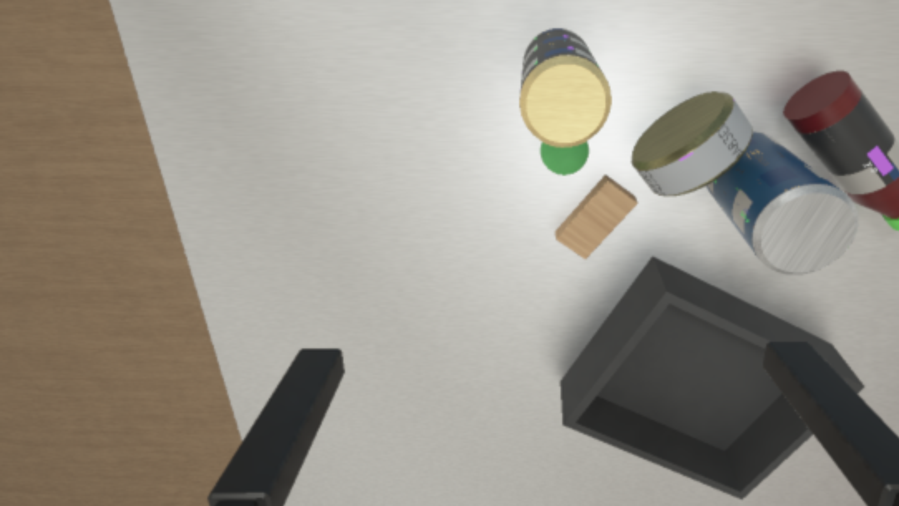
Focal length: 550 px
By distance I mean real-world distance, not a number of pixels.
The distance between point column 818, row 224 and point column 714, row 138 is 8.5 cm.
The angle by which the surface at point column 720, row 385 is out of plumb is 90 deg.
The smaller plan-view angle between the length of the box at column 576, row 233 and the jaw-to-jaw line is 53 deg.
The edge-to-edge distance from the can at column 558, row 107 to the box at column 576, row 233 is 7.6 cm.
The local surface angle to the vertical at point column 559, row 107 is 90 deg.
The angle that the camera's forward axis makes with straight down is 31 deg.
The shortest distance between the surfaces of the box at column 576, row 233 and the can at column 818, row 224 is 5.8 cm.
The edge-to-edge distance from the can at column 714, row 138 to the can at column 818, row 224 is 1.5 cm.
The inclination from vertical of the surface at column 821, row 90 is 0 deg.
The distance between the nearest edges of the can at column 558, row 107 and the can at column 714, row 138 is 6.0 cm.
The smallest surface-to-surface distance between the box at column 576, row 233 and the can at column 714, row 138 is 2.6 cm.
